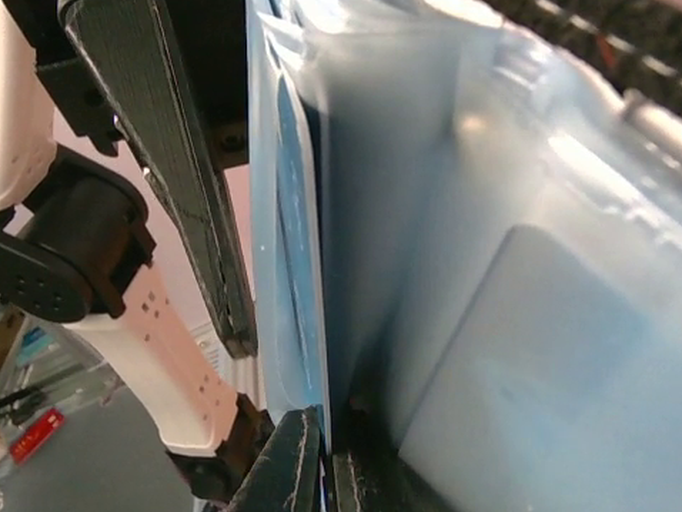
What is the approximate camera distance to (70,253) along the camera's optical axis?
13.09 inches

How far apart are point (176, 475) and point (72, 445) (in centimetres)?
22.7

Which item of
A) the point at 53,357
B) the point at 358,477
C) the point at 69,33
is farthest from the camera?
the point at 53,357

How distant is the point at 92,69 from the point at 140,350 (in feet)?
1.06

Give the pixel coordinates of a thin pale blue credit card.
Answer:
(296, 230)

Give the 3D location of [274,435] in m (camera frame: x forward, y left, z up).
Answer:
(0.080, 0.009, -0.026)

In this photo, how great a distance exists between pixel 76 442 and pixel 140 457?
0.14 meters

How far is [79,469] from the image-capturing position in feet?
2.50

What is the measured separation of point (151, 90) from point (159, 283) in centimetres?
31.8

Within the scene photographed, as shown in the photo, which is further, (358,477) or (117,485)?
(117,485)

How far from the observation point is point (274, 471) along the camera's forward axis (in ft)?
0.23

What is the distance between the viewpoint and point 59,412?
0.87m

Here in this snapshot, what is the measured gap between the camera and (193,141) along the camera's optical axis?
0.11 metres

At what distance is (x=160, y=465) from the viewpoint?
70.7 cm

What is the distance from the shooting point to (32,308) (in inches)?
13.85

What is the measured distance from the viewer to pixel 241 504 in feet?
0.20

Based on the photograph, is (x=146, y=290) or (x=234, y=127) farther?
(x=146, y=290)

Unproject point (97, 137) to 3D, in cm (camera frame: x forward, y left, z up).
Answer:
(17.1, 7.6, 3.7)
